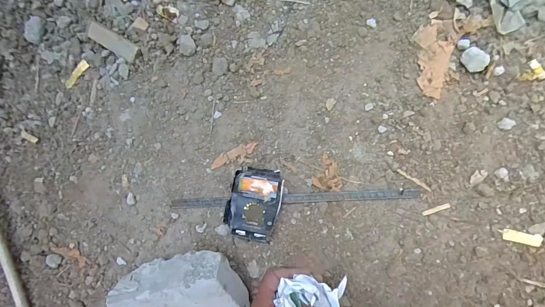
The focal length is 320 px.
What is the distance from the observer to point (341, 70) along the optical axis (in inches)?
19.71

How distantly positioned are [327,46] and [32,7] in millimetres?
525

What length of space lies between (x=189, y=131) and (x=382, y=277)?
0.38 metres

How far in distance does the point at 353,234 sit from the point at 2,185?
0.64 meters

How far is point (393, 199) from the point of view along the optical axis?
48.1 centimetres

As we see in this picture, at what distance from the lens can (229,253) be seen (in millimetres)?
508

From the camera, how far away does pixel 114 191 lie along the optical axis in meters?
0.55

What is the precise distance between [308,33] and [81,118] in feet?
1.37

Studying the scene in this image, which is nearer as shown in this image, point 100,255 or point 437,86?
point 437,86

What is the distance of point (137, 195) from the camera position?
53.9 centimetres

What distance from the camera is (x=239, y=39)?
519 millimetres

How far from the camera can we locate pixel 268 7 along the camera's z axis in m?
0.52

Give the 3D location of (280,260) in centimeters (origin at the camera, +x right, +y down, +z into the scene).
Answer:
(1.2, 16.8, 49.8)

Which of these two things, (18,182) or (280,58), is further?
(18,182)

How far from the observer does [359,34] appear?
498mm

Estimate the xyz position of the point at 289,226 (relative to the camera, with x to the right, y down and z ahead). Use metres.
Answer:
(0.026, 0.115, 0.502)

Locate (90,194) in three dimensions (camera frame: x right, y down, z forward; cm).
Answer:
(-31.5, 7.2, 55.1)

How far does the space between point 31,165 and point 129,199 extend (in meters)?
0.20

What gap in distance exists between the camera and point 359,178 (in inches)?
19.29

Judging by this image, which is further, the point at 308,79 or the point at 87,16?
the point at 87,16

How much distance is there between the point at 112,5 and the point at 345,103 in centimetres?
42.9
